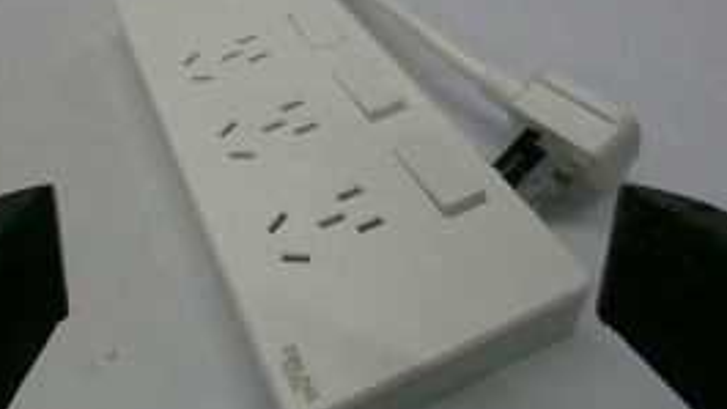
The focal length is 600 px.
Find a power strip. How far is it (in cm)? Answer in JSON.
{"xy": [404, 281], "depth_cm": 15.6}
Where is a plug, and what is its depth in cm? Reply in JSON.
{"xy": [591, 133], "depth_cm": 17.1}
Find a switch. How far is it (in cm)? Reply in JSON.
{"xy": [445, 177], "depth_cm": 17.4}
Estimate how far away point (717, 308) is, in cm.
7.5
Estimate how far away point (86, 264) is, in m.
0.203
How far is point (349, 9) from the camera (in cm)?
28.2
